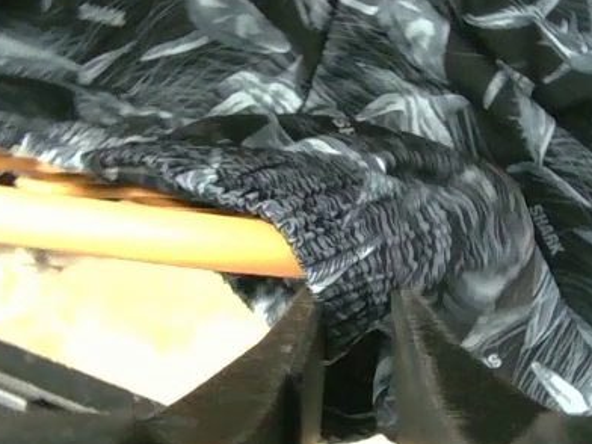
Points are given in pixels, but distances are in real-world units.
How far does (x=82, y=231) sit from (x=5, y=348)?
0.424 meters

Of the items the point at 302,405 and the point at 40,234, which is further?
the point at 40,234

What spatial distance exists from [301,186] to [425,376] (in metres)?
0.069

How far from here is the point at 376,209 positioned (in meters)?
0.153

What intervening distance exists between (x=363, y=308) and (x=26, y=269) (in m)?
0.414

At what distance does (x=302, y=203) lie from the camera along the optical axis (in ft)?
0.482

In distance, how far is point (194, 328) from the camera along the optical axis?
430 millimetres

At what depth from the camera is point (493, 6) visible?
29.4 centimetres

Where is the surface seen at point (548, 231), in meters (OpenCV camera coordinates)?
(0.120, 0.005, 0.299)

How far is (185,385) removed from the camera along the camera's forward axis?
0.437 meters

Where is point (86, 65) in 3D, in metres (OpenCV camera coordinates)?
(-0.122, -0.092, 0.404)

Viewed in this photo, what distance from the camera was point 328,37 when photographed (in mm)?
337

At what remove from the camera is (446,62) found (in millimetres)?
306

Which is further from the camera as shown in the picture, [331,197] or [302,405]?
[331,197]

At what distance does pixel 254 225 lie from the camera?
144 millimetres

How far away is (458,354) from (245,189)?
0.065 meters

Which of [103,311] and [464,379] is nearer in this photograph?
[464,379]

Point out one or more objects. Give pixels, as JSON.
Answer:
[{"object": "orange-tan hanger bar", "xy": [15, 216]}]
